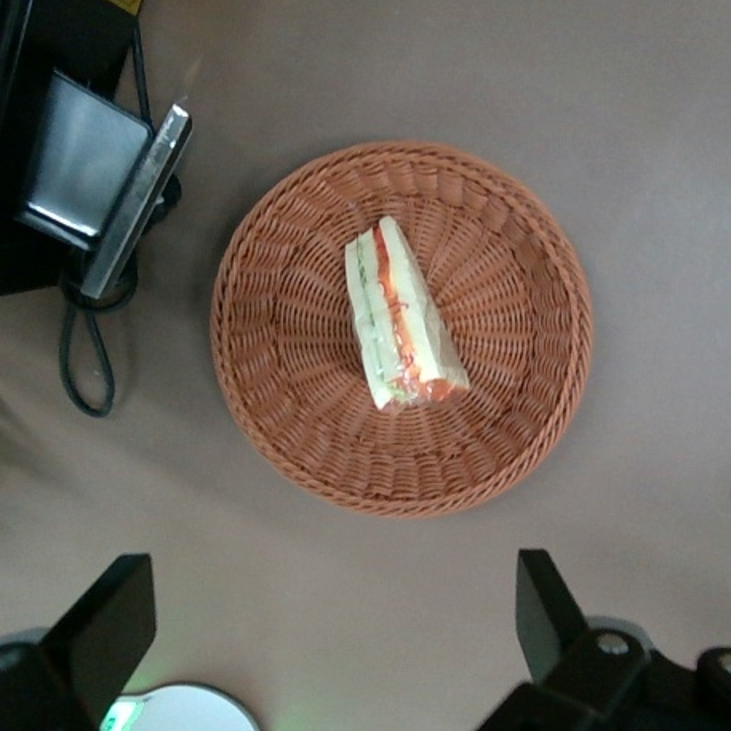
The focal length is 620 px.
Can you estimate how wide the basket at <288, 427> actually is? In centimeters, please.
Approx. 29.1 cm.
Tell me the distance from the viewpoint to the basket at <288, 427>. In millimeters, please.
Approx. 520 mm.
